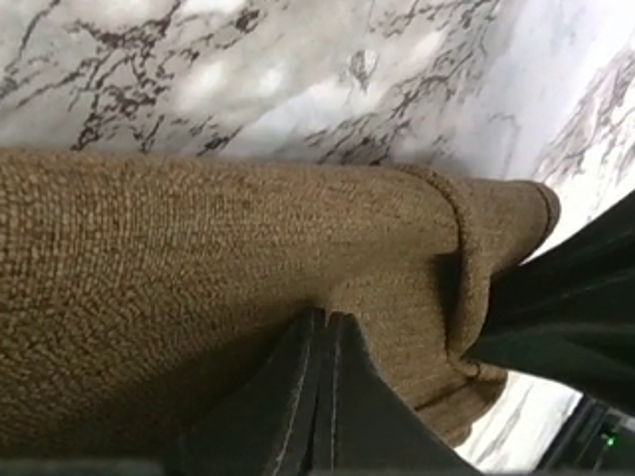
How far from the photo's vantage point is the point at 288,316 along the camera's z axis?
14.1 centimetres

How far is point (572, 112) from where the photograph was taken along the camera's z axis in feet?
0.830

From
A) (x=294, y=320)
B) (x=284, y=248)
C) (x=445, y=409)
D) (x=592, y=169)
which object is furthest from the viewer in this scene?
(x=592, y=169)

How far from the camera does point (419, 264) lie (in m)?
0.172

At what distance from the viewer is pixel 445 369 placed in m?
0.208

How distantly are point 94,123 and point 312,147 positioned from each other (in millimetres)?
50

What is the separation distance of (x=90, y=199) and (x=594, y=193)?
260mm

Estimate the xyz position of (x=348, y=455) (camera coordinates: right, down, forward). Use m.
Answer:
(0.003, 0.023, 0.082)

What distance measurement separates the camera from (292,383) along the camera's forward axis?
0.107 meters

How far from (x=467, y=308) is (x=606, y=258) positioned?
0.035 meters

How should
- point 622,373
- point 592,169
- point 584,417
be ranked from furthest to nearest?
1. point 584,417
2. point 592,169
3. point 622,373

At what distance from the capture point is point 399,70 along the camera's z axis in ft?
0.521

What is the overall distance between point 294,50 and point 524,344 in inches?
4.14

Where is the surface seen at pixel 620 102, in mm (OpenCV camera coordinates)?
(117, -53, 294)

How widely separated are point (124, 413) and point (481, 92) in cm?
12.1

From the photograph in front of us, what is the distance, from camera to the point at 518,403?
32.3 centimetres

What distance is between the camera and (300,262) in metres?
0.126

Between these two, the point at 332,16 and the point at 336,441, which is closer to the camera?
the point at 336,441

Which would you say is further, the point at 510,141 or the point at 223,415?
the point at 510,141

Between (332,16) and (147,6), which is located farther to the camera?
(332,16)

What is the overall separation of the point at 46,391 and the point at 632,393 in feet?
0.498

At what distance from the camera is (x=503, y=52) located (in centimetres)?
19.5

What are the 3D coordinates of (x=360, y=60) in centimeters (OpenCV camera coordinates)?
(0.8, -3.3, 14.6)
